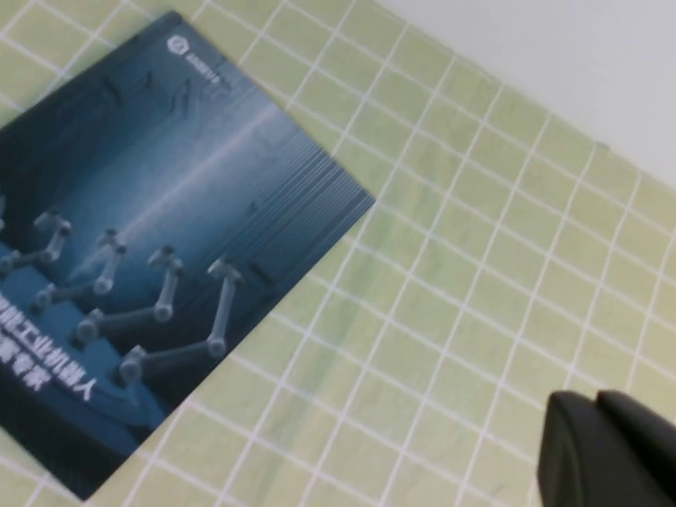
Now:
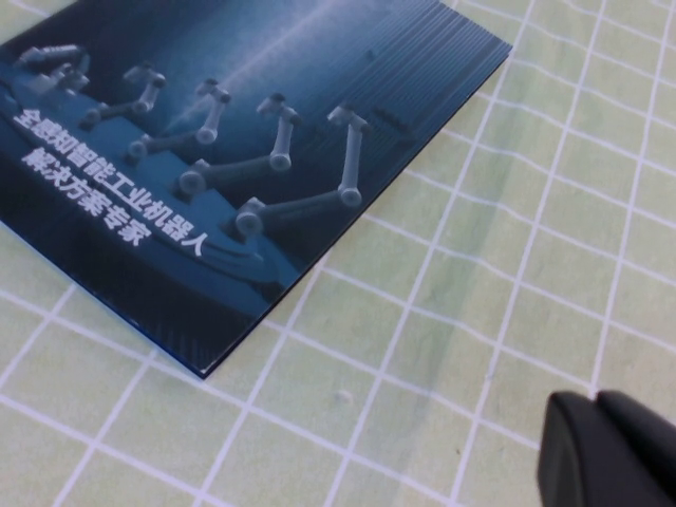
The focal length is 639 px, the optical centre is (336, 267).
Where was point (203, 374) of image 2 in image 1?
[84, 497]
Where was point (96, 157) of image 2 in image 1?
[8, 306]
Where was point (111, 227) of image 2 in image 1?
[17, 373]
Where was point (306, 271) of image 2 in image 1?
[172, 412]
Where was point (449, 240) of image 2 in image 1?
[294, 378]
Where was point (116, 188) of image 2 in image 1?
[24, 336]
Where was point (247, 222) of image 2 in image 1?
[129, 370]
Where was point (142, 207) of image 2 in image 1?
[43, 354]
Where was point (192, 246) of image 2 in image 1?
[82, 391]
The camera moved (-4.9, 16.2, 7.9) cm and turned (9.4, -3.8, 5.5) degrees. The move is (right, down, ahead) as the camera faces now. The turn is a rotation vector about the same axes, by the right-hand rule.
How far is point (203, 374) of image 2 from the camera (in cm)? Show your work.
Match in image 1: (84, 497)
Lens distortion: small
With the camera's turn undone = (84, 497) rotated by (-9.4, 3.8, -5.5) degrees = (143, 640)
Disparity in y = 640 - 374 = 266 px
Pixels from centre = 640 - 267 = 373 px
Depth = (focal length × move down - pixels from centre × move ahead) / disparity = (639 × 16.2 - 373 × 7.9) / 266 = (10351.8 - 2946.7) / 266 = 7405.1 / 266 = 27.8 cm
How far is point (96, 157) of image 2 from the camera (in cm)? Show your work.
Match in image 1: (8, 306)
Lens distortion: small
With the camera's turn undone = (8, 306) rotated by (-9.4, 3.8, -5.5) degrees = (62, 440)
Disparity in y = 440 - 157 = 283 px
Pixels from centre = 440 - 267 = 173 px
Depth = (focal length × move down - pixels from centre × move ahead) / disparity = (639 × 16.2 - 173 × 7.9) / 283 = (10351.8 - 1366.7) / 283 = 8985.1 / 283 = 31.7 cm
